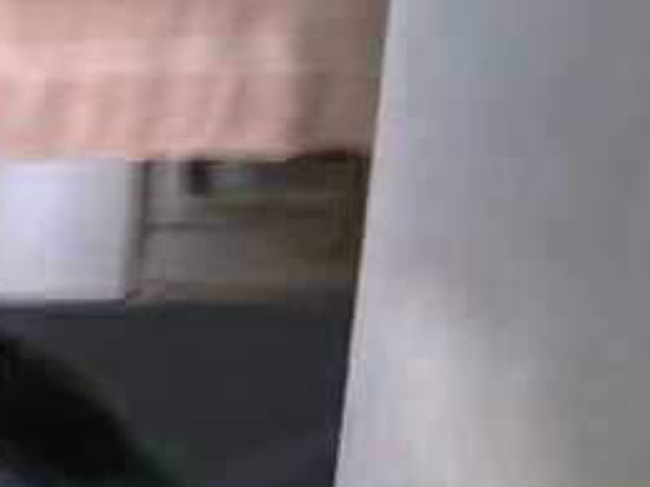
Operator: How much distance separates the camera from point (124, 470)?
Robot: 21.1 centimeters
Operator: How much distance separates the camera from point (410, 176)?
Robot: 6.5 centimeters
Operator: How much distance separates the camera from point (114, 119)?
Robot: 95.9 centimeters
